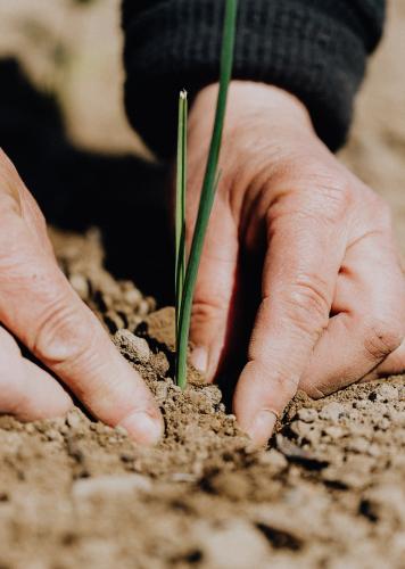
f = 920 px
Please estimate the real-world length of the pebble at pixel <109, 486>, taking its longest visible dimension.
2.2 centimetres
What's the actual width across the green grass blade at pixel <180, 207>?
0.3 centimetres
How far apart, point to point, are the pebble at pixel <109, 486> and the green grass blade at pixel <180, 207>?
9.8 centimetres
